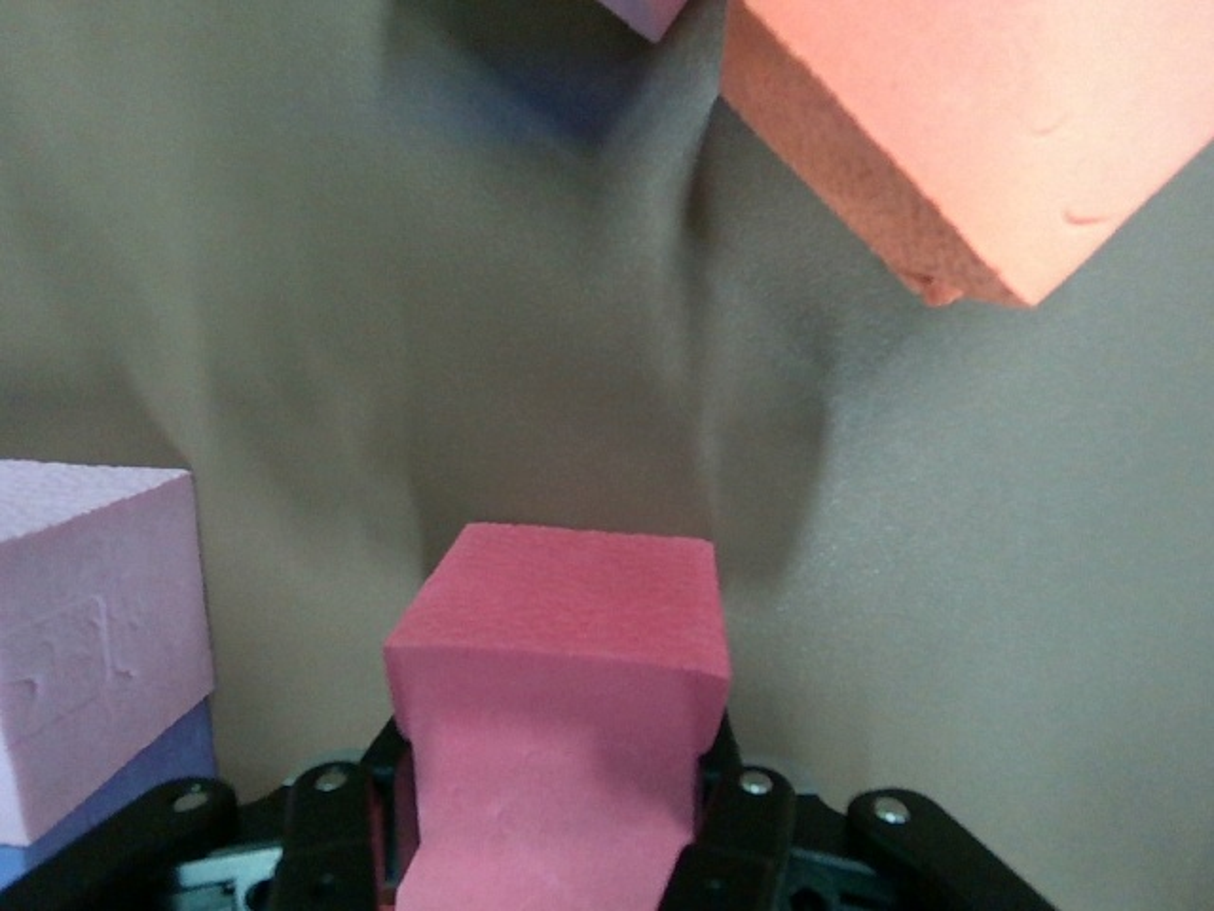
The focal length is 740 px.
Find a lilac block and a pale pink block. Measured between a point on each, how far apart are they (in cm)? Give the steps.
Lilac block: pixel (183, 754), depth ≈ 19.2 cm
Pale pink block: pixel (103, 615), depth ≈ 15.9 cm
Gap in the image plane ≈ 4.4 cm
Depth gap = 19.2 - 15.9 = 3.3 cm
Straight-line distance = sqrt(gap in the image plane^2 + depth gap^2) = sqrt(4.4^2 + 3.3^2) = 5.5 cm
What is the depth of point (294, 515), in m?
0.185
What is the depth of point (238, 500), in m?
0.185
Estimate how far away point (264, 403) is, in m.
0.178
